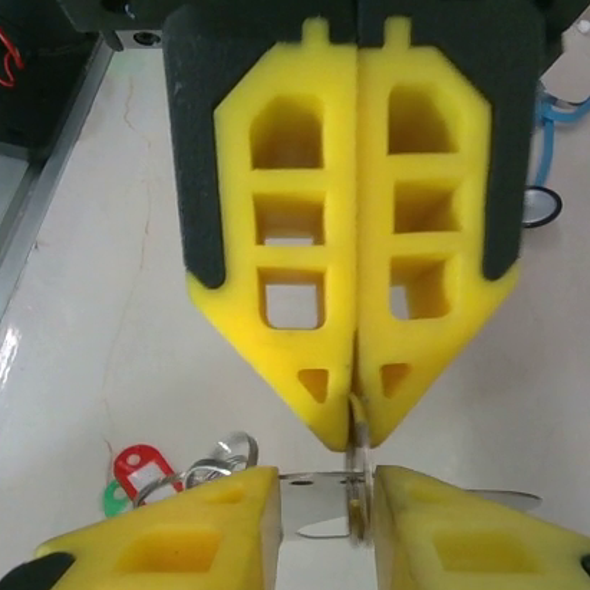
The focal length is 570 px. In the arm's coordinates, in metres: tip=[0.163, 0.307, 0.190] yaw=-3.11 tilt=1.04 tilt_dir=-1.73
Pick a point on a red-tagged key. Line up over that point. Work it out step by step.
Red-tagged key: at (139, 464)
Going straight down, the gripper lands at: (199, 576)
Error right in the picture ≈ -0.032 m
Error up in the picture ≈ 0.044 m
Picture right, in the arm's axes = (cos(yaw), sin(yaw)) = (cos(-3.11), sin(-3.11)) = (-1.000, -0.032)
Picture up, in the arm's axes = (-sin(yaw), cos(yaw)) = (0.032, -1.000)
Move = error right × picture right + error up × picture up = -0.032 × (-1.000, -0.032) + 0.044 × (0.032, -1.000) = (0.033, -0.043) m
Goal = tip + move = (0.163, 0.307) + (0.033, -0.043) = (0.196, 0.264) m
Length of the move = √(0.033² + (-0.043)²) = 0.054 m
Lined up before moving (within 0.02 m)? 0.054 ≥ 0.02, so no
